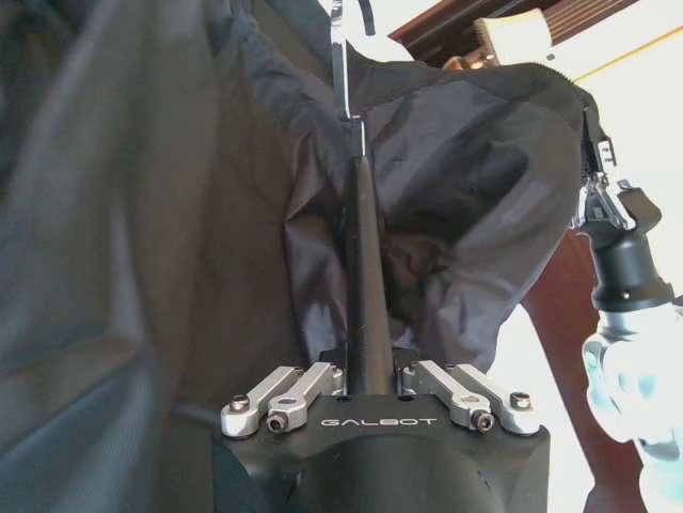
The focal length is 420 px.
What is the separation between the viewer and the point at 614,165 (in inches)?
15.02

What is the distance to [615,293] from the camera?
1.306ft

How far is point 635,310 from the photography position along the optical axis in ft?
1.273

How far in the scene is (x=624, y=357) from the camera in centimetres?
39.8

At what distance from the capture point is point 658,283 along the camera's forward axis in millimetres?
389
